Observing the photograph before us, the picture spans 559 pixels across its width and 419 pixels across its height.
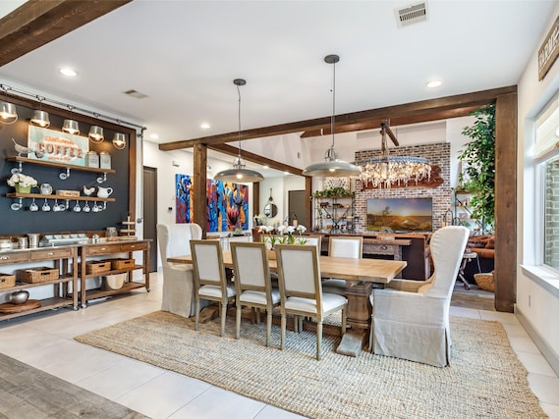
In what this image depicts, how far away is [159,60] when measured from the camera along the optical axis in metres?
3.30

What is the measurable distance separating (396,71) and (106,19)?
2859 mm

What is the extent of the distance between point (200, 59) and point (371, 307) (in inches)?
117

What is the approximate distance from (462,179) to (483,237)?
2085 mm

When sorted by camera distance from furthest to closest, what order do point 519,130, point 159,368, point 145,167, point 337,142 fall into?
1. point 337,142
2. point 145,167
3. point 519,130
4. point 159,368

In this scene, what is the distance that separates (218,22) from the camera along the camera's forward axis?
105 inches

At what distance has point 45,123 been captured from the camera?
3.85 metres

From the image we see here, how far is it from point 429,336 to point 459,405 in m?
0.62

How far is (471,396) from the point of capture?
2.16 m

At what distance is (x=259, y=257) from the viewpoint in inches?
117

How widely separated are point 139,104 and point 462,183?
7.59m

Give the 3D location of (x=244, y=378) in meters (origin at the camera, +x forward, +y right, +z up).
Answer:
(2.38, -0.26, -1.23)

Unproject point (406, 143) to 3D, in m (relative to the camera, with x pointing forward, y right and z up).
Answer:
(9.19, 3.52, 1.83)

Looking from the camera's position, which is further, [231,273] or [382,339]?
[231,273]

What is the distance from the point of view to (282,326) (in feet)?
9.48

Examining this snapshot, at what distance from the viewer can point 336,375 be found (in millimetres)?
2436

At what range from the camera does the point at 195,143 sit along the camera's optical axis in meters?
6.50

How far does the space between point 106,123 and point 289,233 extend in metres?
3.50

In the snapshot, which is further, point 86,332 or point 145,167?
point 145,167

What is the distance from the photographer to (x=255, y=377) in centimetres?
239

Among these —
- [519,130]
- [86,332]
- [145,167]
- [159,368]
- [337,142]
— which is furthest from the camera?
[337,142]

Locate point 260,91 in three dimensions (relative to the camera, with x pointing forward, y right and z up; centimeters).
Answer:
(418, -24, 151)
